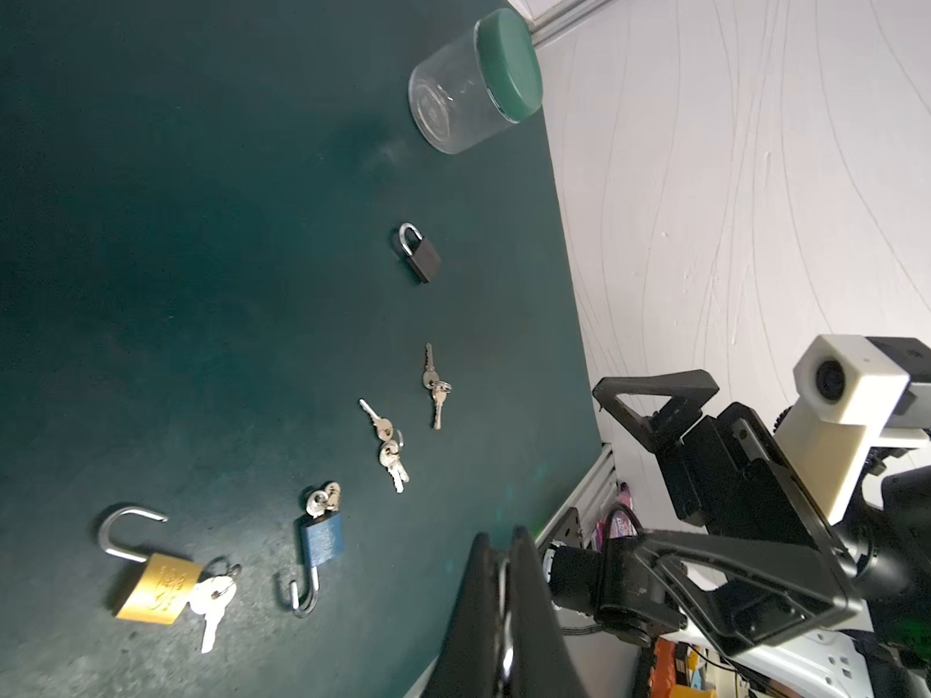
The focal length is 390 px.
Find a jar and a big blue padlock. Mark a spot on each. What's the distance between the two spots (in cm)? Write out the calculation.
Jar: at (476, 88), depth ≈ 34.6 cm
Big blue padlock: at (321, 531), depth ≈ 25.1 cm
Gap across the image ≈ 33.5 cm
Depth gap = 34.6 − 25.1 = 9.5 cm
Straight-line distance = √(gap across the image² + depth gap²) = √(33.5² + 9.5²) = 34.8 cm
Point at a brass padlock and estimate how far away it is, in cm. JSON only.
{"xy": [162, 592], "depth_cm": 18.2}
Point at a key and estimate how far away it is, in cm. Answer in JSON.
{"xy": [441, 388], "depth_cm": 37.0}
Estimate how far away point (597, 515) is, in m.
0.646
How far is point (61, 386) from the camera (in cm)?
17.2
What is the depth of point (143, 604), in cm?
17.7
